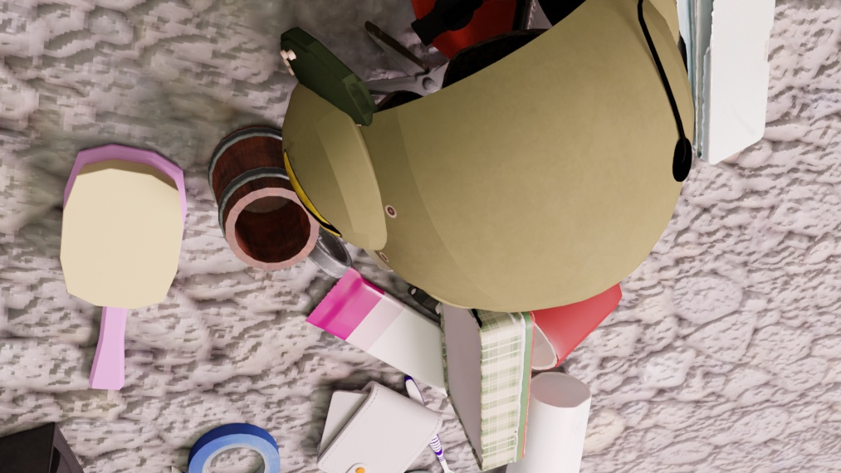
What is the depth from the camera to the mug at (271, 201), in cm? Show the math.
Edge pixels: (251, 125), (337, 277)
Real size across the line of sight ≈ 13.7 cm
Size in the image = √((337 - 251)² + (277 - 125)²) = 175 px
Focal length ≈ 760 px
Distance from the camera = focal length · real size / size in the image = 760 · 13.7 / 175 = 59.5 cm
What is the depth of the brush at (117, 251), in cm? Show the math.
Edge pixels: (132, 146), (101, 388)
Real size across the line of sight ≈ 20.0 cm
Size in the image = √((132 - 101)² + (388 - 146)²) = 244 px
Distance from the camera = focal length · real size / size in the image = 760 · 20.0 / 244 = 62.3 cm
